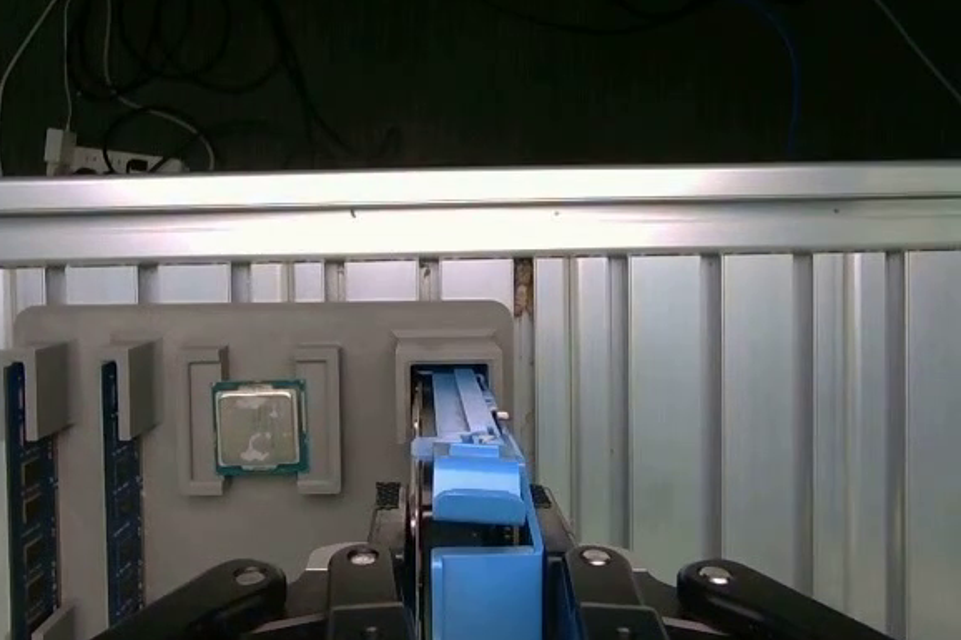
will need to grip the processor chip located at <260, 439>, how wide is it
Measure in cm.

3.5cm.

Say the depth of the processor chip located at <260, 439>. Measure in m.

0.257m.

